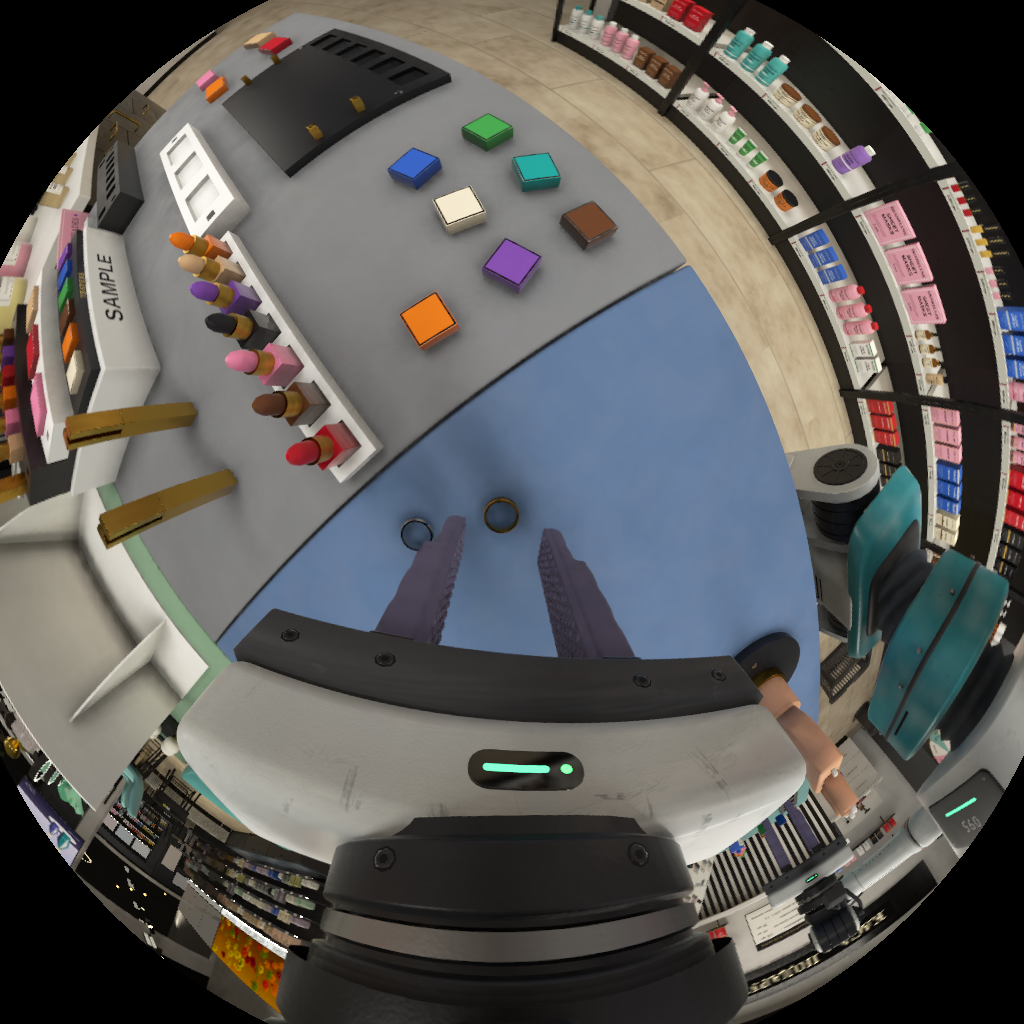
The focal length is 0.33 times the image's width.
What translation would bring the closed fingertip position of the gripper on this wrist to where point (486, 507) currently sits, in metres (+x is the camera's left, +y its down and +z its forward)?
(0.011, -0.020, 0.020)

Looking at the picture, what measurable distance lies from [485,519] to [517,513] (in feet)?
0.072

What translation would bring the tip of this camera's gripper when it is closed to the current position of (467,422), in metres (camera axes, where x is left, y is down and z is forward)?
(0.023, -0.076, 0.011)

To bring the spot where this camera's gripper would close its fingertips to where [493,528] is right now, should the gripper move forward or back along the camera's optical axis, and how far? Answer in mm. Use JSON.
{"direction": "forward", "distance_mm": 25}

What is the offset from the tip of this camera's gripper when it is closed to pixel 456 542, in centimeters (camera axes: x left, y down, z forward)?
(2.1, -0.3, -4.5)

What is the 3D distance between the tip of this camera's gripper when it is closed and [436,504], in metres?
0.058

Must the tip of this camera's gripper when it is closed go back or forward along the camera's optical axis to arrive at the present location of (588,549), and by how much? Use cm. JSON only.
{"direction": "forward", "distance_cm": 3.9}

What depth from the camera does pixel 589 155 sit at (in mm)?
156

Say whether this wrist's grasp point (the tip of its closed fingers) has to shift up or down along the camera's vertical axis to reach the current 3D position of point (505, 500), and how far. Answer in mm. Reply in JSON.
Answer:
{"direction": "up", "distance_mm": 25}

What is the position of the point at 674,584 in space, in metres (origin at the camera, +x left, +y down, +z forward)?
(-0.136, 0.060, 0.259)

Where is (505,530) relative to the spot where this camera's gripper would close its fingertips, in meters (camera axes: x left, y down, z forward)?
(-0.001, -0.005, 0.024)

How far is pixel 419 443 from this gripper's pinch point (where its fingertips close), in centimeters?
8.6

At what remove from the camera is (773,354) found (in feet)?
3.184

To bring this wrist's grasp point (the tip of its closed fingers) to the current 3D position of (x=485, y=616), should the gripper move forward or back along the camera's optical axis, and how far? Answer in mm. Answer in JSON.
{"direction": "forward", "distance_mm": 53}

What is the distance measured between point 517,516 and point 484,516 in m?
0.022

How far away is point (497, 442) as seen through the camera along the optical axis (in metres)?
0.223

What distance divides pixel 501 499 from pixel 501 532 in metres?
0.023

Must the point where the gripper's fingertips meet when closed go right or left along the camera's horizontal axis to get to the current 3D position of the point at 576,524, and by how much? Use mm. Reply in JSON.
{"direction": "right", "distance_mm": 52}

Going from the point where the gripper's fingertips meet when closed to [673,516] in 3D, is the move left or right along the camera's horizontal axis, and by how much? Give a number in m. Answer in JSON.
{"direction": "right", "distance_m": 0.129}

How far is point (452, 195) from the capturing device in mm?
156
